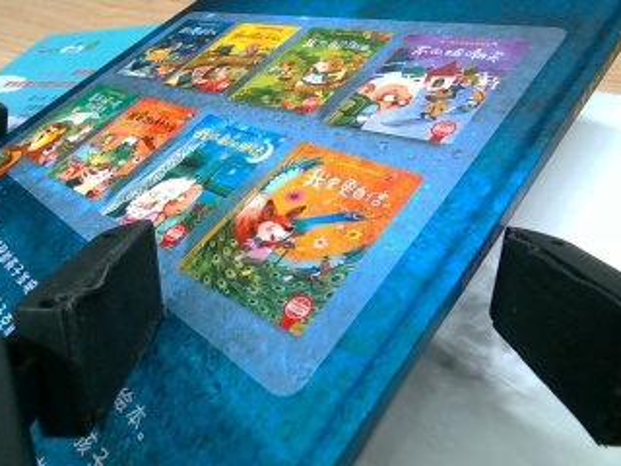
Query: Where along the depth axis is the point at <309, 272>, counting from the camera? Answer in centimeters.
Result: Roughly 8.9 cm.
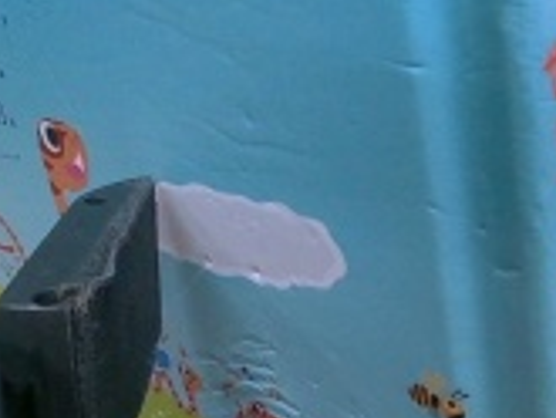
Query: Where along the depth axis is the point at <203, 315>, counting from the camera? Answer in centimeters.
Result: Roughly 10.3 cm.
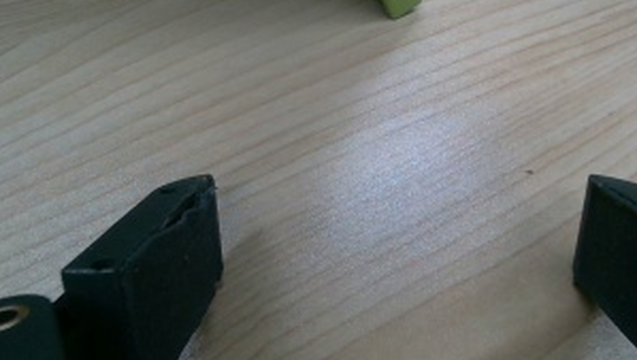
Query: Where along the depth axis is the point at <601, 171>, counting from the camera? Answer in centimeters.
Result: Roughly 11.0 cm.
